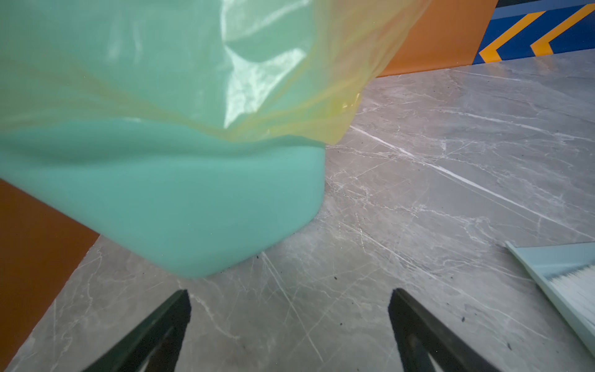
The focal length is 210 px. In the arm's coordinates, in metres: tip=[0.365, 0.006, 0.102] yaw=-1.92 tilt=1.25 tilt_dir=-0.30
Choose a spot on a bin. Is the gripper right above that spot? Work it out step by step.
Bin: pixel (161, 192)
Going straight down, the gripper lands at: (306, 342)
Gap right in the picture ≈ -0.063 m
Gap up in the picture ≈ 0.044 m
Picture right, in the arm's axes = (cos(yaw), sin(yaw)) = (cos(-1.92), sin(-1.92)) = (-0.342, -0.940)
Picture up, in the arm's axes = (-sin(yaw), cos(yaw)) = (0.940, -0.342)
Move = gap right × picture right + gap up × picture up = -0.063 × (-0.342, -0.940) + 0.044 × (0.940, -0.342) = (0.063, 0.044) m
Target = tip + move = (0.365, 0.006) + (0.063, 0.044) = (0.428, 0.050) m
Length of the move = √(0.063² + 0.044²) = 0.077 m
Lined up (within 0.02 m)? 0.077 ≥ 0.02, so no
